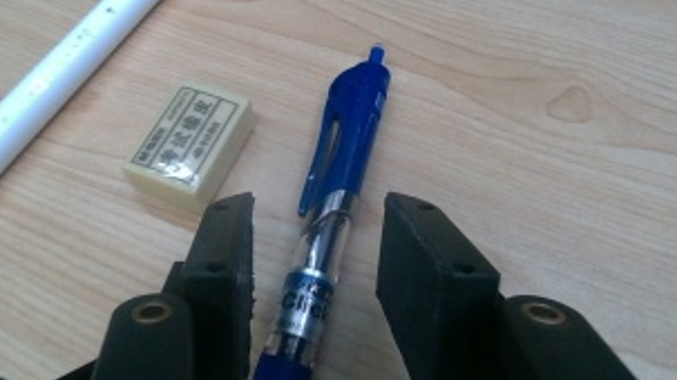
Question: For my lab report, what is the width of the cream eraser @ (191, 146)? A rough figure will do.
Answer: Roughly 2 centimetres.

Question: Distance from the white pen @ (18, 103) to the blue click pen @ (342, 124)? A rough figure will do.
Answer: I get 9 centimetres.

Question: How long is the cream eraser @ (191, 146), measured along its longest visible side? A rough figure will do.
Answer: It's 3 centimetres long.

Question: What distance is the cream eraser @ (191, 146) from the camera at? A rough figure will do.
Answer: Looks like 12 centimetres.

